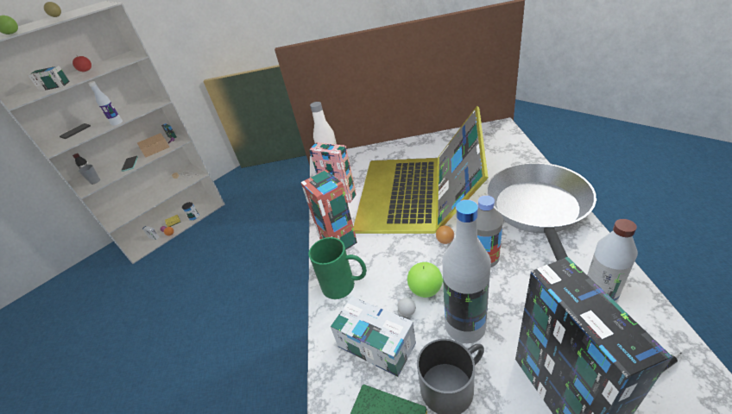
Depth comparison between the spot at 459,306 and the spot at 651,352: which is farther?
the spot at 459,306
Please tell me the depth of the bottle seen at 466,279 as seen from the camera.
59.7 centimeters
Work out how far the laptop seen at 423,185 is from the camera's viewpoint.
106.8 centimeters
